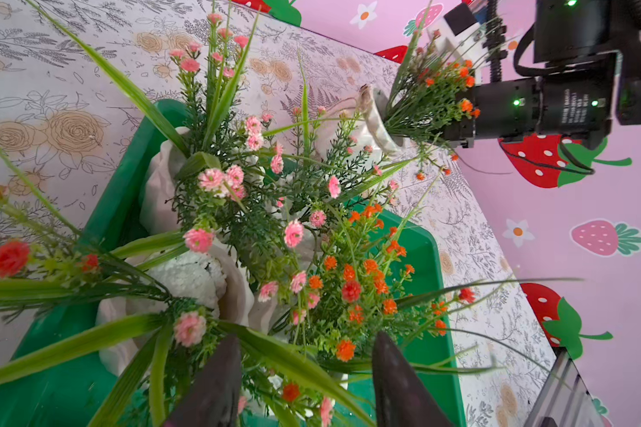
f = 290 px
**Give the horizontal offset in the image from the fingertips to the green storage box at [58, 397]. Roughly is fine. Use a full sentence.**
The side offset from the fingertips to the green storage box at [58, 397] works out to 16 cm to the left.

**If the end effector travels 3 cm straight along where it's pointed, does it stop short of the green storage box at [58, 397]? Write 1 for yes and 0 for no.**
1

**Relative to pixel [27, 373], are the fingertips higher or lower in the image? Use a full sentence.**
In the image, the fingertips appear higher than pixel [27, 373].

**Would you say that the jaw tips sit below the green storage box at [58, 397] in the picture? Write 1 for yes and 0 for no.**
0.

